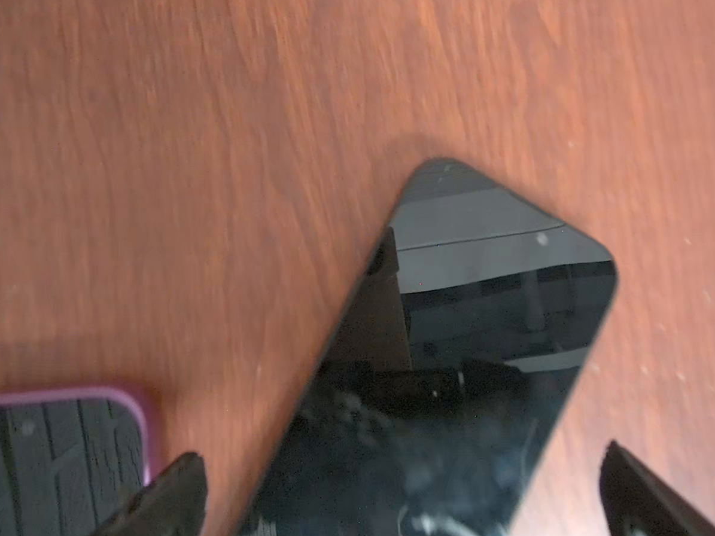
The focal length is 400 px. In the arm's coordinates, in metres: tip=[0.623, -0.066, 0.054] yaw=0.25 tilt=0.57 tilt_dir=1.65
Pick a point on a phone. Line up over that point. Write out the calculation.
Phone: at (462, 349)
Where the gripper would land: (396, 414)
Error right in the image ≈ 0.022 m
Error up in the image ≈ 0.018 m
Image right, in the arm's axes = (cos(yaw), sin(yaw)) = (cos(0.25), sin(0.25)) = (0.969, 0.247)
Image up, in the arm's axes = (-sin(yaw), cos(yaw)) = (-0.247, 0.969)
Move = error right × image right + error up × image up = 0.022 × (0.969, 0.247) + 0.018 × (-0.247, 0.969) = (0.017, 0.023) m
New position = tip + move = (0.623, -0.066) + (0.017, 0.023) = (0.640, -0.043) m
Length of the move = √(0.017² + 0.023²) = 0.029 m
Lined up to begin with (within 0.02 m)? 0.029 ≥ 0.02, so no
